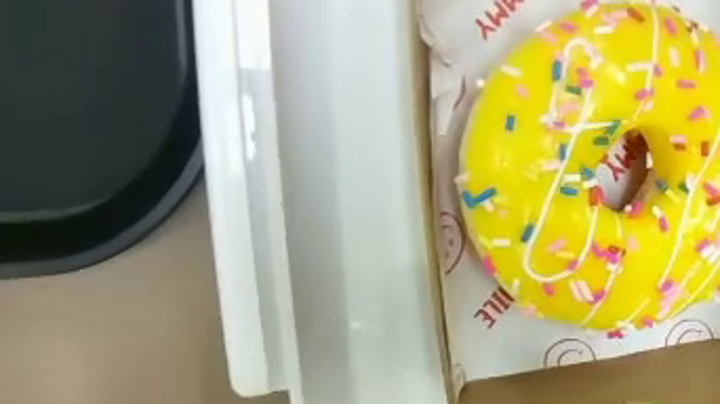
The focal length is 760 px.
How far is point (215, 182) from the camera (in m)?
0.186
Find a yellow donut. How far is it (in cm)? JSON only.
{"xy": [611, 72], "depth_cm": 18.8}
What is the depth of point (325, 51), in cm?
20.5
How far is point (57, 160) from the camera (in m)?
0.200
